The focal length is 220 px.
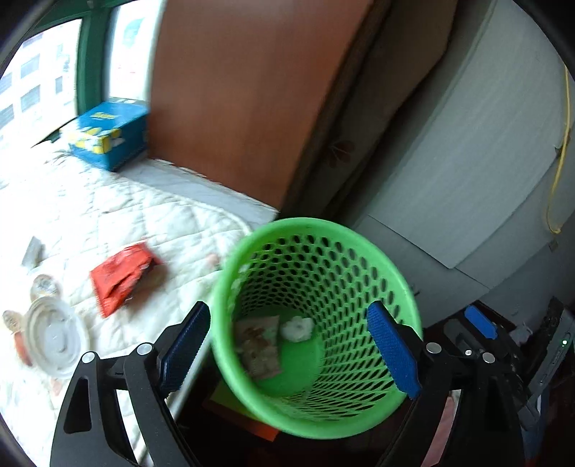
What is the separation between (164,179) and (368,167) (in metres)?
0.555

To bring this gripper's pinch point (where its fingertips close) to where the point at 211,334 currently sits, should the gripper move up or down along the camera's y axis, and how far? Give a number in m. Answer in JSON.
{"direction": "down", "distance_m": 0.069}

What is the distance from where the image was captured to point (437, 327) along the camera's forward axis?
0.854m

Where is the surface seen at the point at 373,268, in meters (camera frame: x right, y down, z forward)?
(0.133, 0.036, 0.318)

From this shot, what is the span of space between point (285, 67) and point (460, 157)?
1.422 ft

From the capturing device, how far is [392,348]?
0.263 ft

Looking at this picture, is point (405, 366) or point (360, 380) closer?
point (405, 366)

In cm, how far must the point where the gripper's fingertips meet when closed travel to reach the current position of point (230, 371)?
9.0

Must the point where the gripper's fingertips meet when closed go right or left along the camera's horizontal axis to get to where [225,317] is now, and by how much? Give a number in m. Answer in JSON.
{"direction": "left", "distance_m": 0.056}

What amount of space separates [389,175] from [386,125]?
0.142 meters

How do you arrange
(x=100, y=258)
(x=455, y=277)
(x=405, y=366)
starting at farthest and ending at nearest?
(x=455, y=277)
(x=100, y=258)
(x=405, y=366)

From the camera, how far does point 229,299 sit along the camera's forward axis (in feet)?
0.683

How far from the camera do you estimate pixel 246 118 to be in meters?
0.269

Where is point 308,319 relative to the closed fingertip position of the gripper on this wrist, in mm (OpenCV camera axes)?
(46, 120, 310)

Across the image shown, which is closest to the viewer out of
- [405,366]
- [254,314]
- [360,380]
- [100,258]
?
[405,366]

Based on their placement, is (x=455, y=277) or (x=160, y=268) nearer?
(x=160, y=268)

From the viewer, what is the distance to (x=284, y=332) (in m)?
0.414

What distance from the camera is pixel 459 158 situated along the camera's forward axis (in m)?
0.367

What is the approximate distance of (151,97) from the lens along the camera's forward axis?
0.267m

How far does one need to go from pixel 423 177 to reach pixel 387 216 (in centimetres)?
15.5

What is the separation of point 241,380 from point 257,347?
0.230 m

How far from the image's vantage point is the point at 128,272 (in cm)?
19.9

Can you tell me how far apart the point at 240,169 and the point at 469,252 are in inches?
26.74

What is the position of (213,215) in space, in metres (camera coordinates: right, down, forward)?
(-0.110, -0.043, 0.317)

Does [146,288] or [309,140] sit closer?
[146,288]

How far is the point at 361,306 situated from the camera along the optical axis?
355mm

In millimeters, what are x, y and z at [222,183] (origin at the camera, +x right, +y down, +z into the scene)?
(-114, -108, 369)
